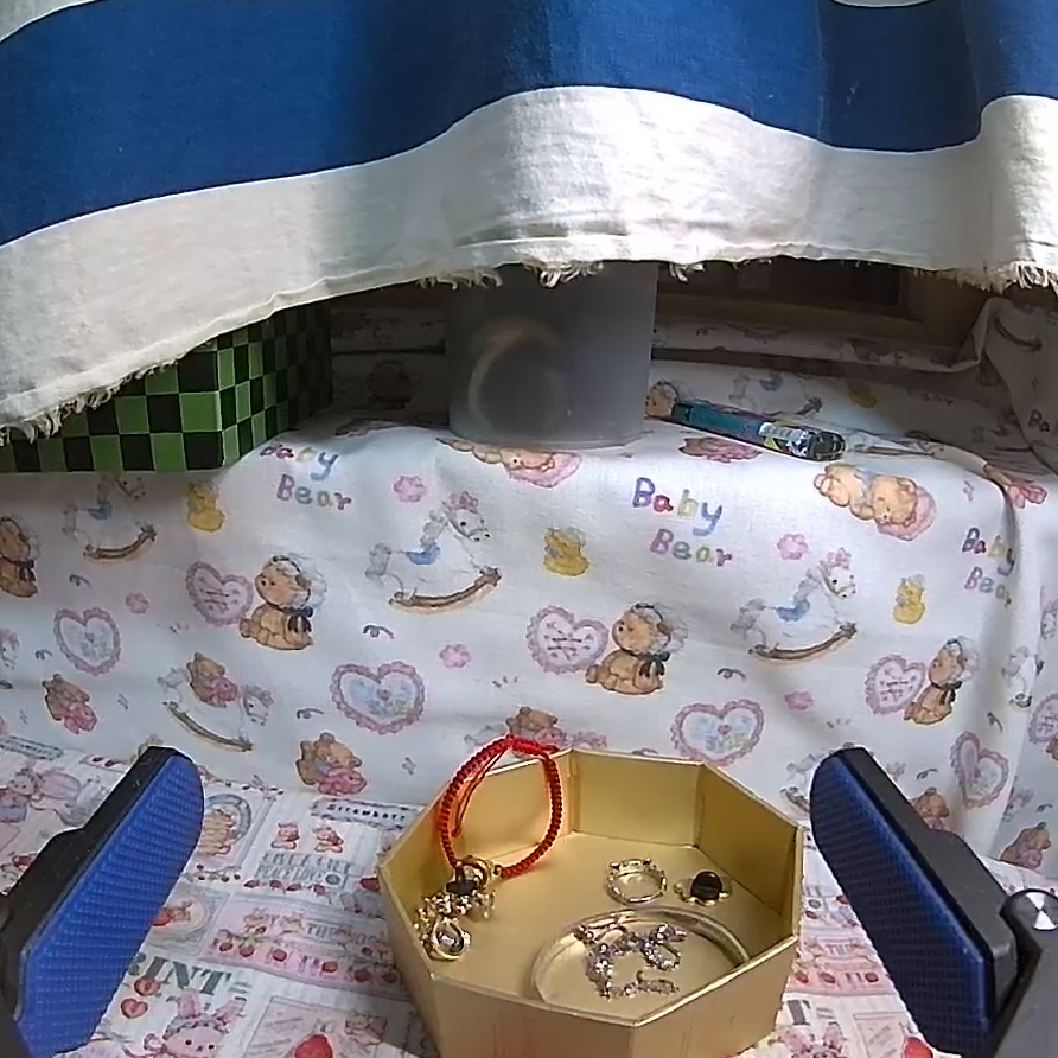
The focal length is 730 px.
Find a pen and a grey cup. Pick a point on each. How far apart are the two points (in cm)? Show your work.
Pen: at (758, 429), depth: about 26.8 cm
Grey cup: at (550, 370), depth: about 25.0 cm
Gap in the image plane: about 8.3 cm
Depth gap = 26.8 - 25.0 = 1.8 cm
Total distance = sqrt(gap in the image plane^2 + depth gap^2) = sqrt(8.3^2 + 1.8^2) = 8.5 cm
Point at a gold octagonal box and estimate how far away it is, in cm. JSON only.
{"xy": [628, 1034], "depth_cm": 13.4}
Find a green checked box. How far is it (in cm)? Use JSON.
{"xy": [177, 418], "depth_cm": 22.0}
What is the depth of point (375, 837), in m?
0.258
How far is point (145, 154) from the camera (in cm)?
16.2
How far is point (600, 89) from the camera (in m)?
0.156
